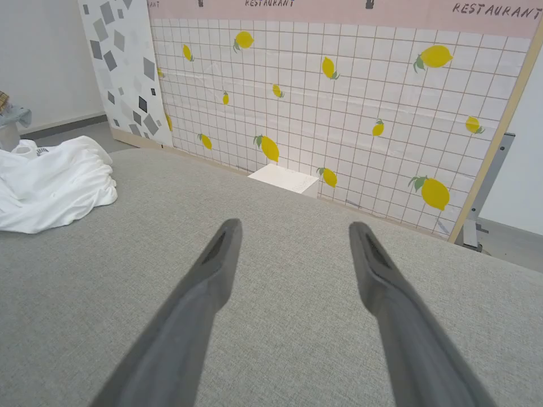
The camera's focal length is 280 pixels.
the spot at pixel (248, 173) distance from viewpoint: 47.3in
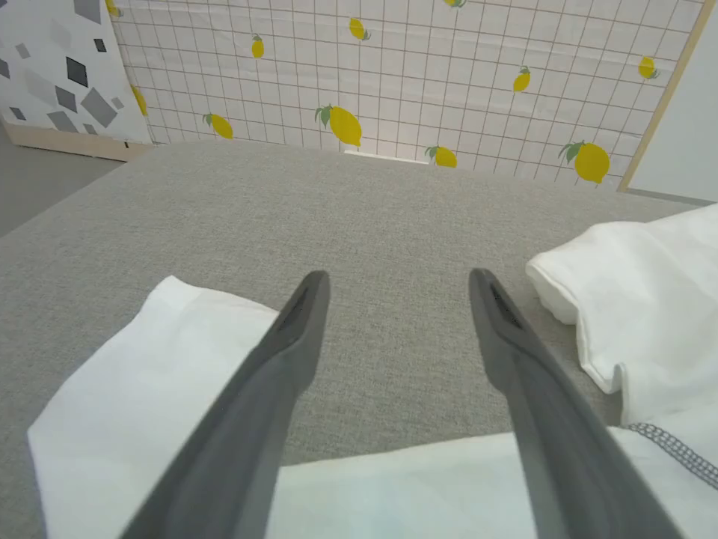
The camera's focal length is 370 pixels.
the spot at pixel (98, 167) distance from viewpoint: 44.2in
